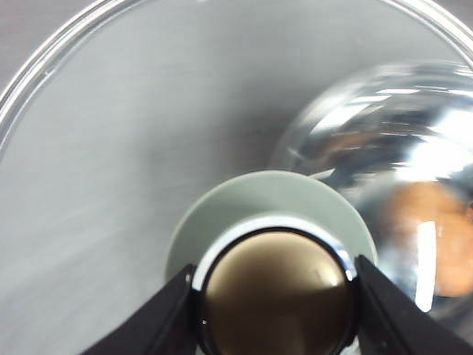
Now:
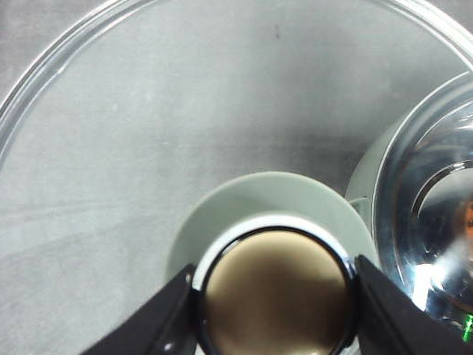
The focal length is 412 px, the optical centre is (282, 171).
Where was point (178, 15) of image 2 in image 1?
[81, 66]
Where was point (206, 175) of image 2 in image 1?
[129, 223]
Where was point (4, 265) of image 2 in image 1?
out of view
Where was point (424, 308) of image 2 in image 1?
hidden
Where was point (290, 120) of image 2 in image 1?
[208, 153]
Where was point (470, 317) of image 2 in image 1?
hidden
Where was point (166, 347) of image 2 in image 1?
on the gripper
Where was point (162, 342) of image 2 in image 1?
on the gripper
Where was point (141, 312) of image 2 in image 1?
on the gripper
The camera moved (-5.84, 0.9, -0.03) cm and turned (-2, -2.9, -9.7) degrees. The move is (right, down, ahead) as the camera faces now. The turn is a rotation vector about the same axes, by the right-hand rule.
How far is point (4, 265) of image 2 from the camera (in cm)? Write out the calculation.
Same point in image 1: out of view, so can't triangulate
Estimated depth ≈ 40.9 cm
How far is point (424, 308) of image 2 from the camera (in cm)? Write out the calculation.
Same point in image 1: hidden, so can't triangulate
Estimated depth ≈ 35.8 cm
